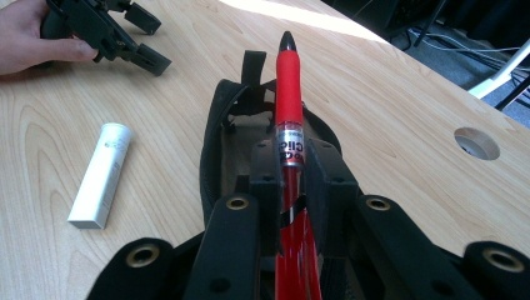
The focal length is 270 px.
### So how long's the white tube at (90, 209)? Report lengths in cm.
Roughly 9 cm at its longest.

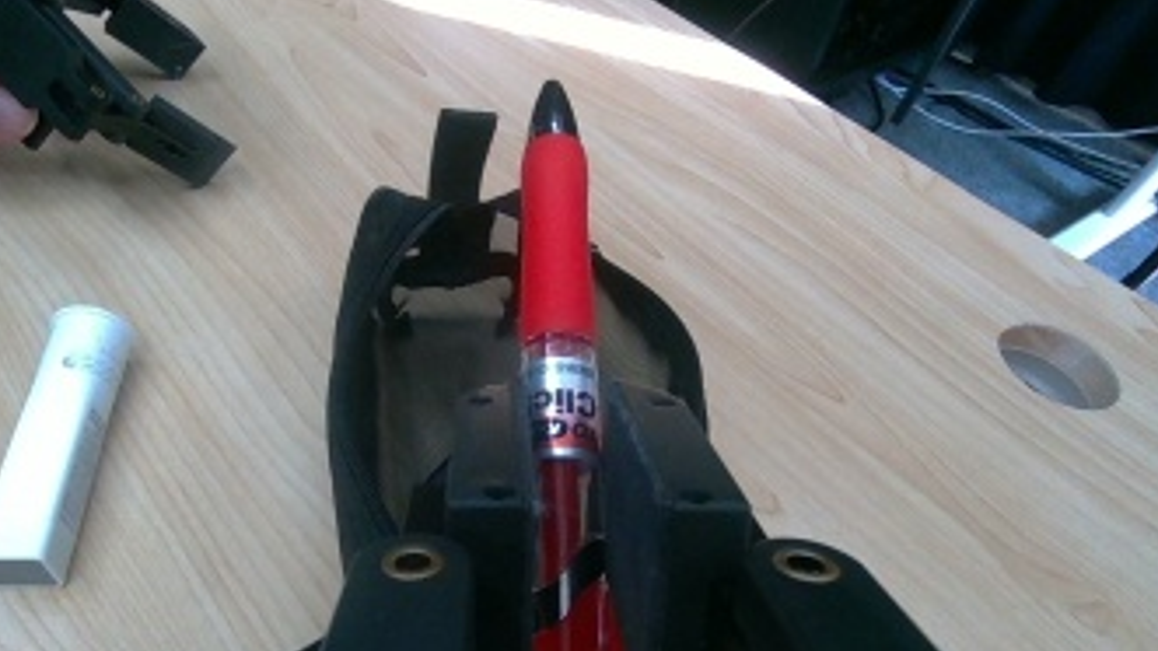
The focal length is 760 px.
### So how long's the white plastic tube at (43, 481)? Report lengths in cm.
Roughly 9 cm at its longest.

